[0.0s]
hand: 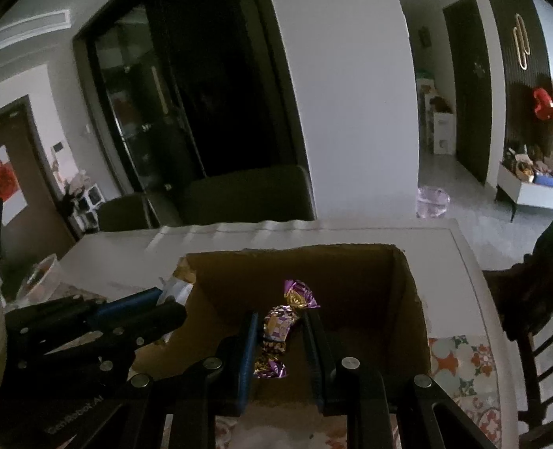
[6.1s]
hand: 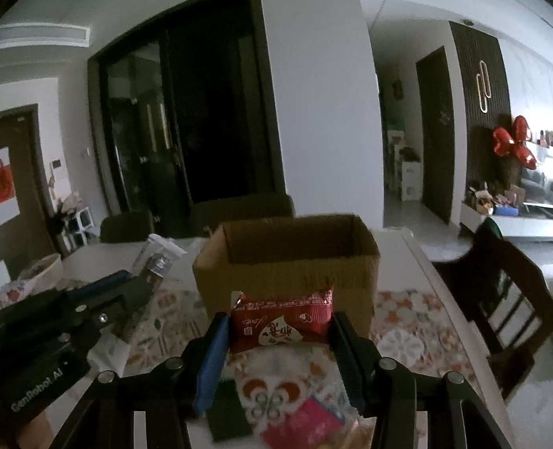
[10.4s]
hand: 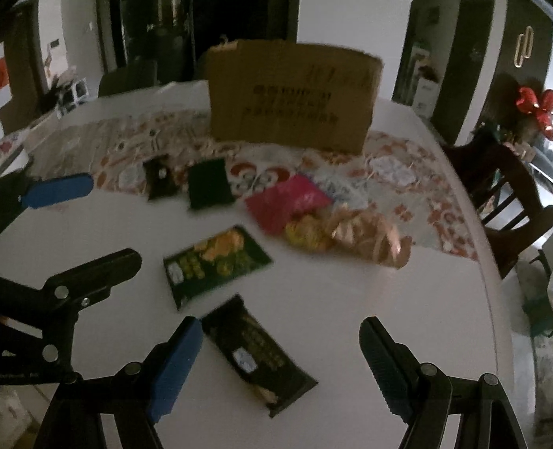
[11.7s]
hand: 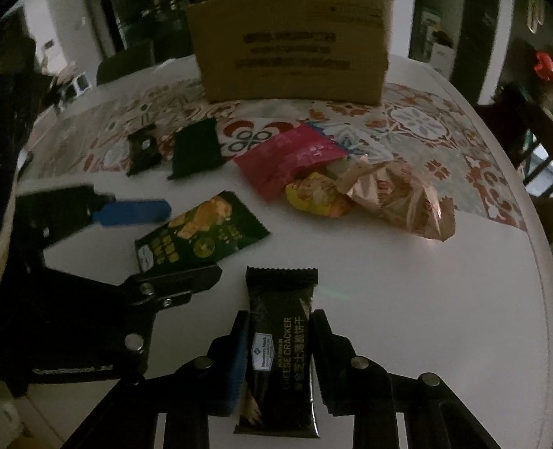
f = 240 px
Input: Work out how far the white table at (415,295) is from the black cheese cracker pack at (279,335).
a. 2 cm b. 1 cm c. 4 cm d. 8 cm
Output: d.
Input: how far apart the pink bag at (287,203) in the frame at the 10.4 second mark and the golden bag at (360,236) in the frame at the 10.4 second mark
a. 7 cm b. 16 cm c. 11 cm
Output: a.
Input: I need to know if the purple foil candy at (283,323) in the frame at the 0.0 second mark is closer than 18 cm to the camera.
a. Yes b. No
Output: a.
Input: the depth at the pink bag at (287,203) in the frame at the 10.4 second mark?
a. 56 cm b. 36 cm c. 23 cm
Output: c.
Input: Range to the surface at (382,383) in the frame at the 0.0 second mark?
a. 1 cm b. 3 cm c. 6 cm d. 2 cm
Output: c.
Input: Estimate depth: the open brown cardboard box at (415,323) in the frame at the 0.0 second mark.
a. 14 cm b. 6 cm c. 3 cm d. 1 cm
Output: a.
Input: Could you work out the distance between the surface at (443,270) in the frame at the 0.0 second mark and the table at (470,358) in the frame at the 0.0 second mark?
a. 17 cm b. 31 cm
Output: a.
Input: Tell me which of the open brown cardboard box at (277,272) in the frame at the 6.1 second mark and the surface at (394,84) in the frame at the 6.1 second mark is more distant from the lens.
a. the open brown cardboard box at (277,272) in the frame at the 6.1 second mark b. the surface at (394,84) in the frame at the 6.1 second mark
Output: b.
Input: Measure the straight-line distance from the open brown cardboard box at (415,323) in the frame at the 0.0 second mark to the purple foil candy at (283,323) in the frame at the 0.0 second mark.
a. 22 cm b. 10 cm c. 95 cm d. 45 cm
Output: b.
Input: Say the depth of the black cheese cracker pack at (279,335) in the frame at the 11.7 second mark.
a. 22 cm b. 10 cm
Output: b.
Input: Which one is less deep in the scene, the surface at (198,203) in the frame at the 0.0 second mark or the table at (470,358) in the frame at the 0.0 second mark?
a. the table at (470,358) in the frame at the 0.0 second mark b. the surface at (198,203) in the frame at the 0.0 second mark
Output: a.
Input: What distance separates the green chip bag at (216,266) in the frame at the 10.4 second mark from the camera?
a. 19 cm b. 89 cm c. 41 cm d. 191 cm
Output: a.
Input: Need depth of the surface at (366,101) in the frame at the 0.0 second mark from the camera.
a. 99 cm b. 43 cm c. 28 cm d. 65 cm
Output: a.
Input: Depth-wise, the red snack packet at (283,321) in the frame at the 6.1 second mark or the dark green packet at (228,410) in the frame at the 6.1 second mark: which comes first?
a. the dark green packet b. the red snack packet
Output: b.
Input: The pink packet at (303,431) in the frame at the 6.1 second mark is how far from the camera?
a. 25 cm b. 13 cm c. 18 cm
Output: c.
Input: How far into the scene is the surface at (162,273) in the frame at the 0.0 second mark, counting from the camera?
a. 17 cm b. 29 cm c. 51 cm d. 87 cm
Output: c.
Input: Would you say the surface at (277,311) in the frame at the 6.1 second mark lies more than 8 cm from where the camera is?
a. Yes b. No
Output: a.
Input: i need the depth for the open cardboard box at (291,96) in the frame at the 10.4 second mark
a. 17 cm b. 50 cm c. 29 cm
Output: c.
